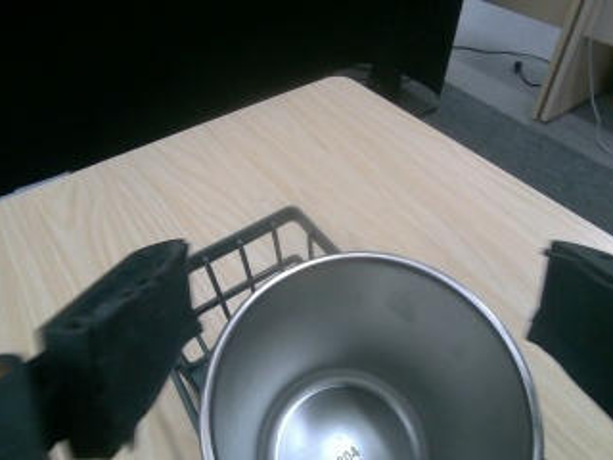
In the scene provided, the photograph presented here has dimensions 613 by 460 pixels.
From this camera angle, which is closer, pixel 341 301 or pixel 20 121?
pixel 341 301

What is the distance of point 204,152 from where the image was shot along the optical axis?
0.442 metres

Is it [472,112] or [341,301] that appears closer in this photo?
[341,301]

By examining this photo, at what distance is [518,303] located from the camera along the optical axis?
0.953ft

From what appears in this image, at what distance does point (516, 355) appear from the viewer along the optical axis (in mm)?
112

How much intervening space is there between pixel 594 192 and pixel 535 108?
425 millimetres

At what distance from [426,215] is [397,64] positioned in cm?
108.5

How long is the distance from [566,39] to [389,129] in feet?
4.101

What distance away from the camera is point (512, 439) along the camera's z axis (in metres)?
0.110

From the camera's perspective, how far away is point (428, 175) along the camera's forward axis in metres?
0.394

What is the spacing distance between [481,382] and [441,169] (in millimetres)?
302

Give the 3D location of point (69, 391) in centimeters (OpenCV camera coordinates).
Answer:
(-3.4, 2.4, 6.2)

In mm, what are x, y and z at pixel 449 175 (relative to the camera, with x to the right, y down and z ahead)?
(137, -52, 392)

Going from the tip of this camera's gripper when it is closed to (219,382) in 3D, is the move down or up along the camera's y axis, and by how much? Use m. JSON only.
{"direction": "down", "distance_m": 0.034}

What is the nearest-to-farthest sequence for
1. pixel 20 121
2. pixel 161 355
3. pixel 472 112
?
1. pixel 161 355
2. pixel 20 121
3. pixel 472 112

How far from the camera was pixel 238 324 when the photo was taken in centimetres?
12.0

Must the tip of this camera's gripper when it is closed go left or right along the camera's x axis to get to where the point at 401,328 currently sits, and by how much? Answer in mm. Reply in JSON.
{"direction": "right", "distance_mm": 20}

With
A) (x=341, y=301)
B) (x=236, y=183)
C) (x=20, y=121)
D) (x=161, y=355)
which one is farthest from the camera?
(x=20, y=121)

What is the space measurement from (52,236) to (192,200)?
0.122 m

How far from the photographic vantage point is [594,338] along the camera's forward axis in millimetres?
73

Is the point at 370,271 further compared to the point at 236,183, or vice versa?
the point at 236,183

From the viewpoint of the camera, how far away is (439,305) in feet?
0.438

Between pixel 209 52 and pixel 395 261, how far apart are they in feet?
2.653

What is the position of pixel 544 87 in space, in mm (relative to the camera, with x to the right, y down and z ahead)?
(855, -512, 1445)

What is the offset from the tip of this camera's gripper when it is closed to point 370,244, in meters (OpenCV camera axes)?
(0.039, 0.005, 0.228)

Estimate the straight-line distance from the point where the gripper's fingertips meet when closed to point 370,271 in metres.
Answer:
0.027

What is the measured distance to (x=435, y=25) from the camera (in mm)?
1132
